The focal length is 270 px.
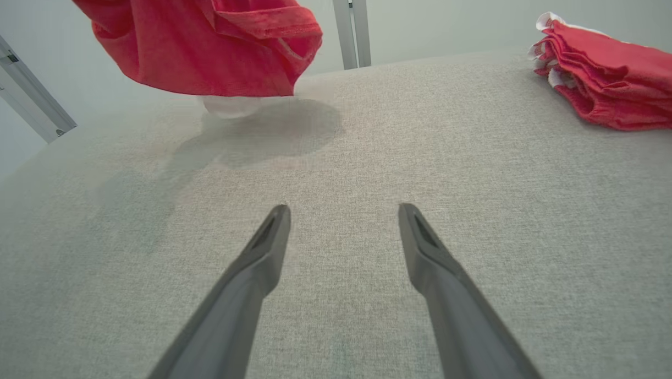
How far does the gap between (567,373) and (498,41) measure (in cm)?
76.4

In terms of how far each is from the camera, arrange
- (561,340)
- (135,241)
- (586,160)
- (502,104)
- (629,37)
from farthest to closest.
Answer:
(629,37) → (502,104) → (135,241) → (586,160) → (561,340)

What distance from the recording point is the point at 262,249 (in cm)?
8.5

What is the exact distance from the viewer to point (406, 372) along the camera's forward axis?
5.93 inches

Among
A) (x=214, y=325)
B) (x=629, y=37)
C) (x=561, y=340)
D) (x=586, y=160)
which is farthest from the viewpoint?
(x=629, y=37)

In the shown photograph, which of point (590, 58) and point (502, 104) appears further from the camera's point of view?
point (502, 104)

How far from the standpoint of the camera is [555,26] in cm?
27.4

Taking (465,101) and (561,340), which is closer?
(561,340)

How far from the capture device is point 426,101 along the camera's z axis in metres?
0.31

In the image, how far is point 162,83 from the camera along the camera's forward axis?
262 mm

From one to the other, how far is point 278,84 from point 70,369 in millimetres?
296

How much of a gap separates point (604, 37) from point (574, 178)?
0.634ft

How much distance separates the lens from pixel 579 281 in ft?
0.53

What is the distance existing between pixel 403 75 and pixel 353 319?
331 millimetres

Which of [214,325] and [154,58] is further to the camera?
[154,58]

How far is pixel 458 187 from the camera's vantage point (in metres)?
0.22

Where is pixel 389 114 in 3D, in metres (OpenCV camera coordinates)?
(0.060, -0.084, 0.303)

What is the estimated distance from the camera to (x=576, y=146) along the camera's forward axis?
0.23 meters

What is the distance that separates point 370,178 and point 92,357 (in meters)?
0.26

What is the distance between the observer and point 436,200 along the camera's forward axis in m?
0.21

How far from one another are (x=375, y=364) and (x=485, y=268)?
9.1cm

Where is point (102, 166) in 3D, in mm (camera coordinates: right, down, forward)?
(-307, -30, 345)

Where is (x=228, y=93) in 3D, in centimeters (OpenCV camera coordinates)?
(-11.3, -10.1, 28.4)
